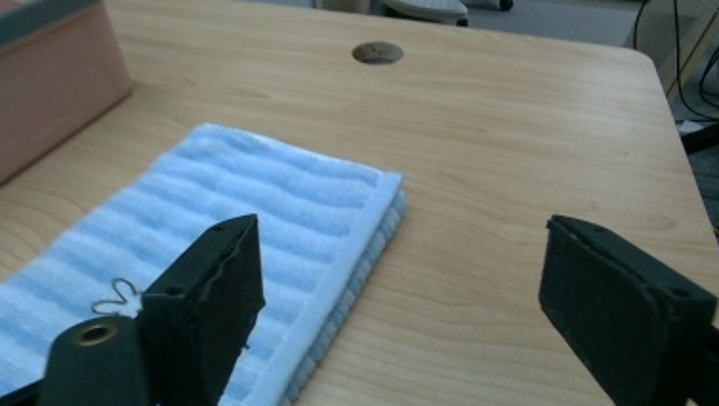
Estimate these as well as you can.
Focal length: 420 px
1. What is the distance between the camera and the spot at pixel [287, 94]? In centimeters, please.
34.6
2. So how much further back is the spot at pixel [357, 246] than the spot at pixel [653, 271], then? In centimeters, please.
13.9
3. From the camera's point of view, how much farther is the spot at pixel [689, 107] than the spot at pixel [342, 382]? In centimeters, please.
114.9
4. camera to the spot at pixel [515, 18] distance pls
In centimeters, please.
186.2
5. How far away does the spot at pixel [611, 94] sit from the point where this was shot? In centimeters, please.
34.2
